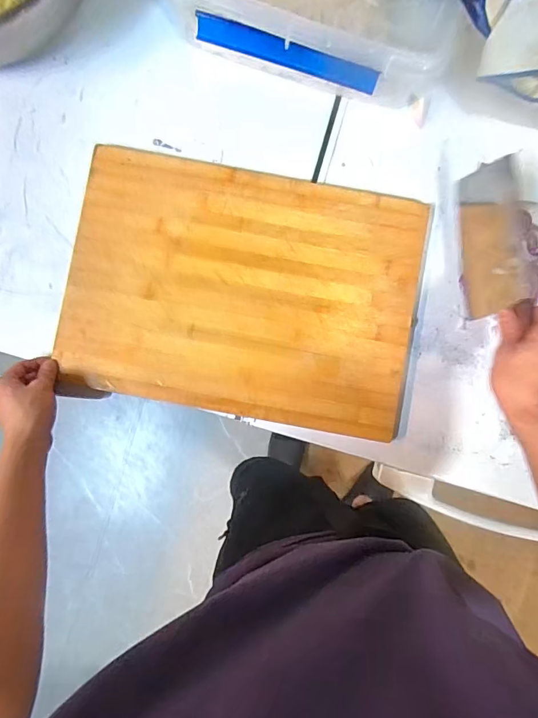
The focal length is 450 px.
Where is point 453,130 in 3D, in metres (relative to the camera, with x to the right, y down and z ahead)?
(0.265, -0.329, 0.641)

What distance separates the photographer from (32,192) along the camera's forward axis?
2.042 feet

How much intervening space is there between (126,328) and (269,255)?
0.212m

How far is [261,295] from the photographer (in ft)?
1.943

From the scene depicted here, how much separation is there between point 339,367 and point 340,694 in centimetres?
38.7

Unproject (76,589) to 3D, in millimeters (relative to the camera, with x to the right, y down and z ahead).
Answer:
(-588, 705, 1362)

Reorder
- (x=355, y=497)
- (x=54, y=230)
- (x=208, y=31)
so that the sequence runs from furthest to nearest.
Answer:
(x=355, y=497) → (x=54, y=230) → (x=208, y=31)

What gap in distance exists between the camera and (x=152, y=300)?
0.590 meters

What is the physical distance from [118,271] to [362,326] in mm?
332

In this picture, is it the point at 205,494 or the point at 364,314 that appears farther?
the point at 205,494

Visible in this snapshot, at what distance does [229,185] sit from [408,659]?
1.811ft

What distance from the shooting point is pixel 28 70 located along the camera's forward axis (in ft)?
2.098

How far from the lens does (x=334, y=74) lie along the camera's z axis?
1.732 feet

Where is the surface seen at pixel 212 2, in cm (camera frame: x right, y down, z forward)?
(-6.6, -41.3, 51.7)

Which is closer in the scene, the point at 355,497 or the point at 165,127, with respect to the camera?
the point at 165,127

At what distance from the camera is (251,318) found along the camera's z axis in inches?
23.33

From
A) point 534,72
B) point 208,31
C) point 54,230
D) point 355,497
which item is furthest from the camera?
point 355,497

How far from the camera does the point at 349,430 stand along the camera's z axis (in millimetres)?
576

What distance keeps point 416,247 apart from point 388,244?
0.037 metres

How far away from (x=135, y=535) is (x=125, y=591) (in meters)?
0.167

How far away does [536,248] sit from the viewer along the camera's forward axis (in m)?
0.595

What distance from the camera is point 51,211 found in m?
0.617

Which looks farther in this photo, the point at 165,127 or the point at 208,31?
the point at 165,127
